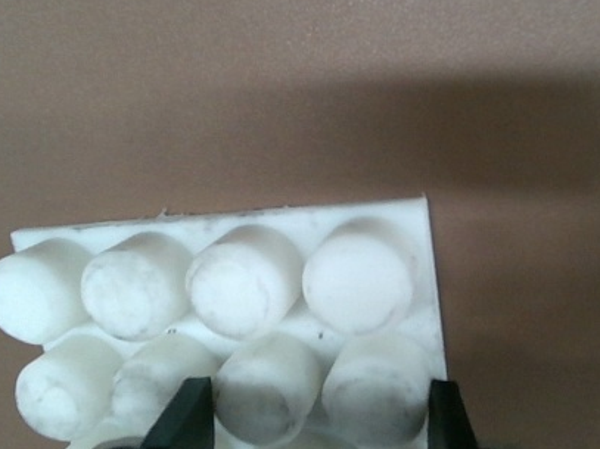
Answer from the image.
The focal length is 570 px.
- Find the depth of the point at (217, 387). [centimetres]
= 15.5
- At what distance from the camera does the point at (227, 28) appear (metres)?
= 0.146
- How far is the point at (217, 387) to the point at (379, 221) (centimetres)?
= 6.2
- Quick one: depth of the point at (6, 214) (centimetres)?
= 18.6
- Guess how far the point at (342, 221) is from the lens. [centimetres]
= 14.5
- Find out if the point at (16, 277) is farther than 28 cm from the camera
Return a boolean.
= False
